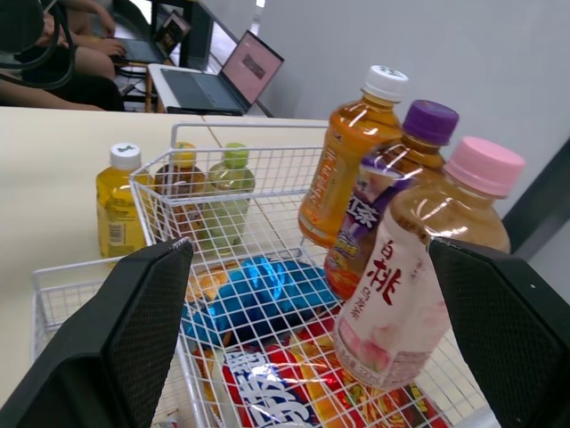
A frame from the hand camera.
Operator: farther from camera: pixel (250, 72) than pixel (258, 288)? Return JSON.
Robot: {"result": true}
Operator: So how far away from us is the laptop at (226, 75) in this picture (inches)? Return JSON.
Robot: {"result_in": 49.1}
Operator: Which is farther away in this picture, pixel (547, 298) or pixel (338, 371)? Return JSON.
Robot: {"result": "pixel (338, 371)"}
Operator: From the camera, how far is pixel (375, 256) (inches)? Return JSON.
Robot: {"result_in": 8.3}
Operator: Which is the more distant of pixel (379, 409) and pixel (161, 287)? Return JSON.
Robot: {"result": "pixel (379, 409)"}
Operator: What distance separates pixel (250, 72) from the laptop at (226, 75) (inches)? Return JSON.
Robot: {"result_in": 5.2}
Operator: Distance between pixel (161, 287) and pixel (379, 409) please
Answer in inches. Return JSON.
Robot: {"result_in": 10.4}
